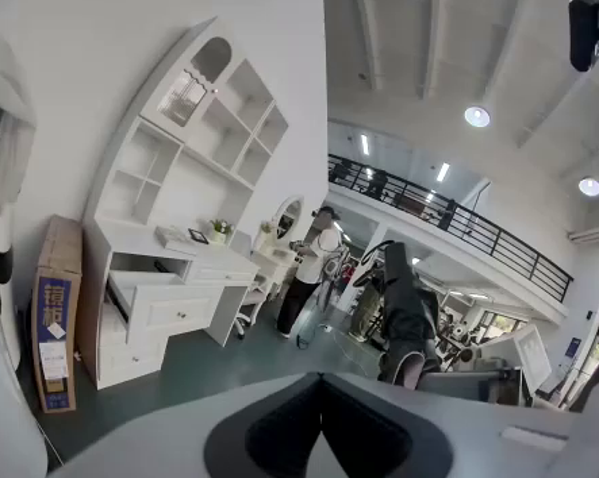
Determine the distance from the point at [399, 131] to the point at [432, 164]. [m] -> 1.3 m
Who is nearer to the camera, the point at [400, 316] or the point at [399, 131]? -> the point at [400, 316]
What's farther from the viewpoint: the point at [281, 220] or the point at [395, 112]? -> the point at [395, 112]
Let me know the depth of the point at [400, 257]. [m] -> 0.2 m
